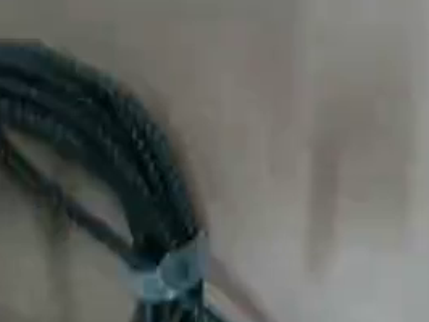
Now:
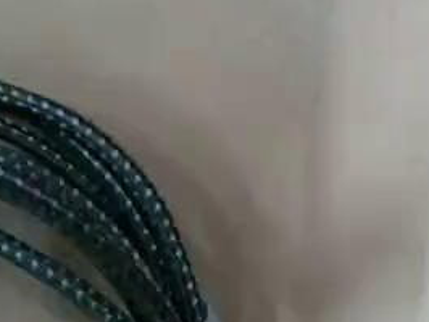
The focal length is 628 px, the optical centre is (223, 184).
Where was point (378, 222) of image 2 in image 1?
[340, 170]
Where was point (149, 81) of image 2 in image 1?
[167, 60]
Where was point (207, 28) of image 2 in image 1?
[211, 20]
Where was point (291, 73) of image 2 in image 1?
[275, 55]
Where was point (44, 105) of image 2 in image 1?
[89, 77]
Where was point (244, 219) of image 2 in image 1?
[238, 167]
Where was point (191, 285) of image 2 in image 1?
[197, 214]
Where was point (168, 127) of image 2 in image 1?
[181, 96]
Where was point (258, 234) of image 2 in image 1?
[249, 178]
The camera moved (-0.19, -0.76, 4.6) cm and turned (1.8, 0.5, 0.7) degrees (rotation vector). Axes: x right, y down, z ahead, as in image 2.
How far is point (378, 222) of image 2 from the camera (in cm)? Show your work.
In image 1: (340, 170)
Lens distortion: small
With the camera's turn undone = (340, 170) rotated by (-1.8, -0.5, -0.7) degrees = (334, 188)
Parallax in x = 334 - 378 = -44 px
Pixels from centre = 334 - 223 = 111 px
Depth = (focal length * move right - pixels from centre * move ahead) / parallax = (628 * (-0.19) - 111 * 4.6) / (-44) = (-119.32 - 510.6) / (-44) = -629.92 / (-44) = 14.3 cm
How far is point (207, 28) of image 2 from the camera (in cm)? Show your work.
In image 1: (211, 20)
Lens distortion: small
With the camera's turn undone = (211, 20) rotated by (-1.8, -0.5, -0.7) degrees = (204, 41)
Parallax in y = 41 - 28 = 13 px
Pixels from centre = 41 - 184 = -143 px
Depth = (focal length * move down - pixels from centre * move ahead) / parallax = (628 * (-0.76) - (-143) * 4.6) / 13 = (-477.28 - (-657.8)) / 13 = 180.52 / 13 = 13.9 cm
